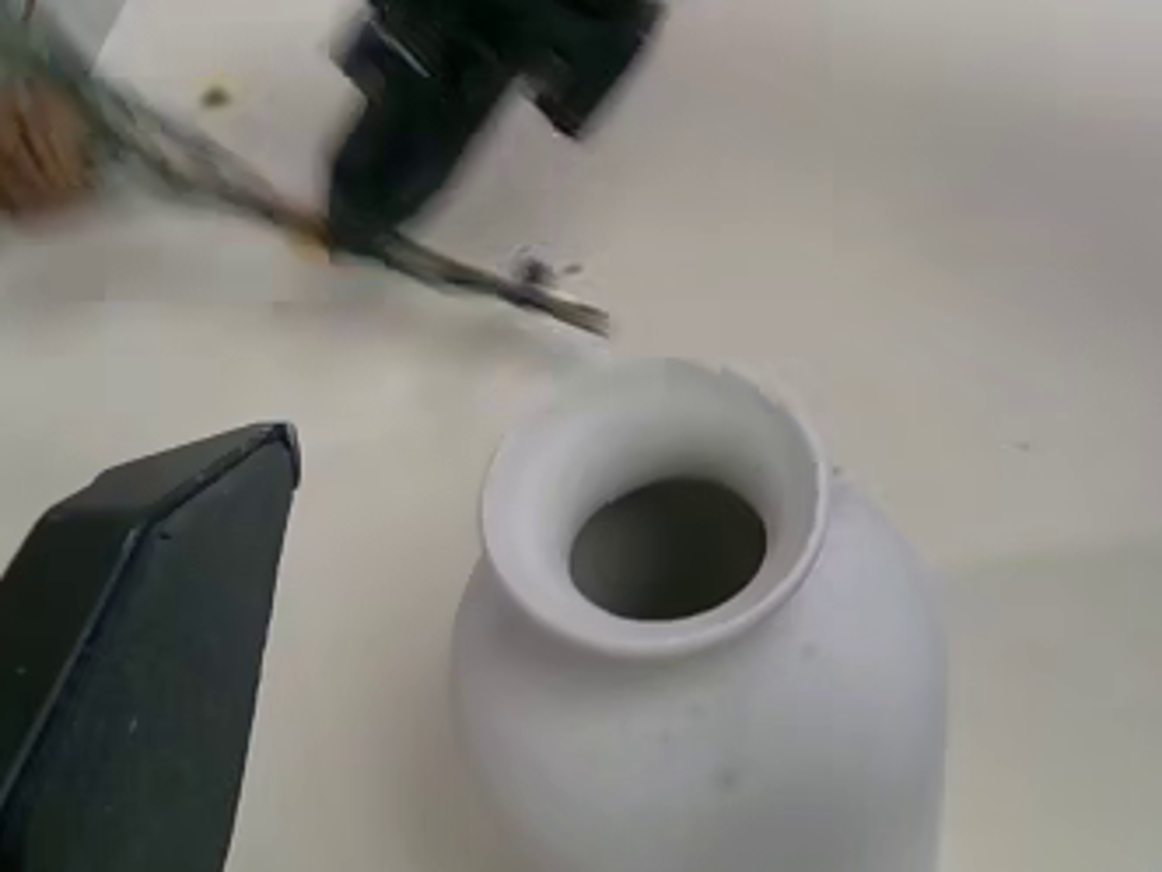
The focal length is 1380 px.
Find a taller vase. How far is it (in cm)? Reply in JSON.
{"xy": [698, 646], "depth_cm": 17.6}
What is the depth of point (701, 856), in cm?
19.3
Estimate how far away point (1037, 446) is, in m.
0.34
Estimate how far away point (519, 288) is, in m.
0.38
